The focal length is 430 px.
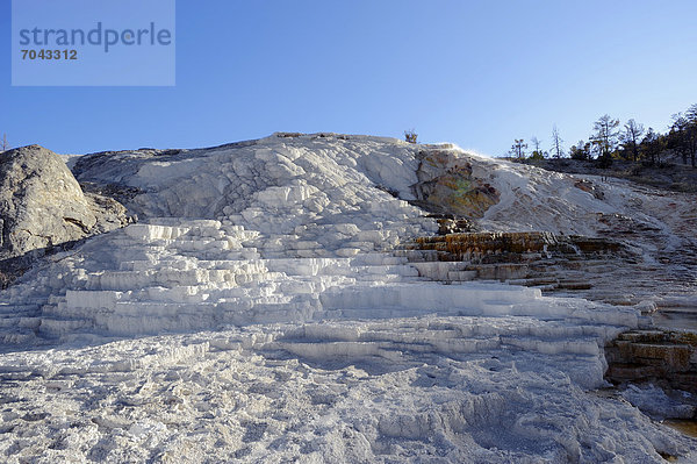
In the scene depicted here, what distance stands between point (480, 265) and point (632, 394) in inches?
174

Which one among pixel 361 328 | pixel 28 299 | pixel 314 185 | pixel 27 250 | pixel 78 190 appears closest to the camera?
pixel 361 328

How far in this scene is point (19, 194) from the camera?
840cm

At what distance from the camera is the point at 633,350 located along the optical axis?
14.5 feet

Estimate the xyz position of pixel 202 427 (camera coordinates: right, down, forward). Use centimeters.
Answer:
(-107, 143, 312)

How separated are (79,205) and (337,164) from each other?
7306 millimetres

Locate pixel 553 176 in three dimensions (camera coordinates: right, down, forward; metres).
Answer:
(6.71, -1.83, 13.92)

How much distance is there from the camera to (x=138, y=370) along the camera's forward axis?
415 cm

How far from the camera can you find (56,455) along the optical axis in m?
2.75

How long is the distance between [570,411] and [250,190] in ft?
32.7

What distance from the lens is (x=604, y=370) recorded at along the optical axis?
4211 millimetres

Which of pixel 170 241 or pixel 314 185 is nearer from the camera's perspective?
pixel 170 241

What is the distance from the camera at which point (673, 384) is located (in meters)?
4.09

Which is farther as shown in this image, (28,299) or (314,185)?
(314,185)

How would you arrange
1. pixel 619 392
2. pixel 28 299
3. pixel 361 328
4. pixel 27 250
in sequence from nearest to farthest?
pixel 619 392 < pixel 361 328 < pixel 28 299 < pixel 27 250

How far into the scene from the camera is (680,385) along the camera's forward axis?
13.3 ft

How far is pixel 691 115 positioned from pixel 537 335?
96.8 ft

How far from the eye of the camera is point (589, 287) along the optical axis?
6906mm

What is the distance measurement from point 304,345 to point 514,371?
2154mm

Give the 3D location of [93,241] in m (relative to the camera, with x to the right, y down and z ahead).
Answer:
(-4.80, 0.18, 8.01)

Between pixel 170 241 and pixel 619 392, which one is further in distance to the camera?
pixel 170 241

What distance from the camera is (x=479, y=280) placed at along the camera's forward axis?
7793 mm

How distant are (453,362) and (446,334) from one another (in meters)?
0.53
